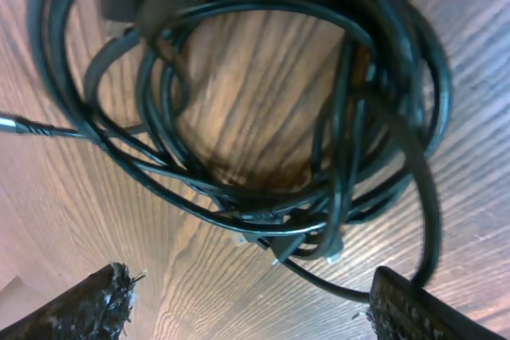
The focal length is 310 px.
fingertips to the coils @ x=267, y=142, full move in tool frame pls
0.6 centimetres right / 2.3 centimetres up / 6.2 centimetres forward

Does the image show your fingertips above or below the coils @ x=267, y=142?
below

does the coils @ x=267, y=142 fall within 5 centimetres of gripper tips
nope

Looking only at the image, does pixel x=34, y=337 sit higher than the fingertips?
nope

